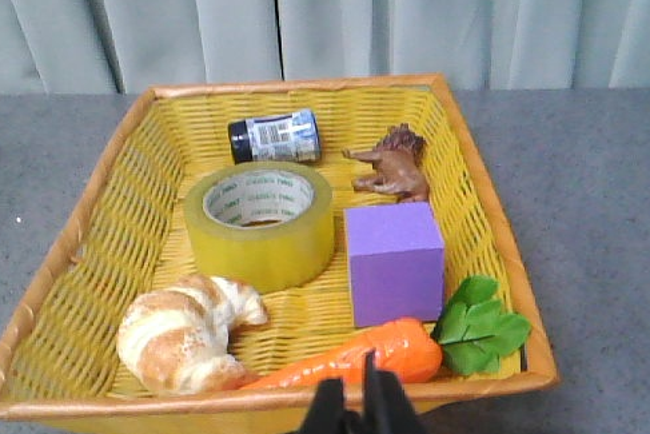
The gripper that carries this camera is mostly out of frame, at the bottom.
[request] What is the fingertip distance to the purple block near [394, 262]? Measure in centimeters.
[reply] approx 29.7 centimeters
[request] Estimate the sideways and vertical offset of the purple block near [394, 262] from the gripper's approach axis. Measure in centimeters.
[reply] The gripper should go 2.5 centimeters right and 8.3 centimeters down.
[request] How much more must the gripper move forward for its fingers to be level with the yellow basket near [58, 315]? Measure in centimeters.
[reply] I'd say 25.7 centimeters.
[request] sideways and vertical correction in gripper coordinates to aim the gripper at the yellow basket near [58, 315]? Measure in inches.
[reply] It's 7.0 inches left and 4.2 inches down.
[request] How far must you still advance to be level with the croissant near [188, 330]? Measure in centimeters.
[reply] Close to 23.6 centimeters.
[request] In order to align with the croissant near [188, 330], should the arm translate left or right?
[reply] Easy: left.
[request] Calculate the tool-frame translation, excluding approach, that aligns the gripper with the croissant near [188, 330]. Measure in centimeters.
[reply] The sideways and vertical offset from the gripper's axis to the croissant near [188, 330] is 9.5 centimeters left and 10.5 centimeters down.
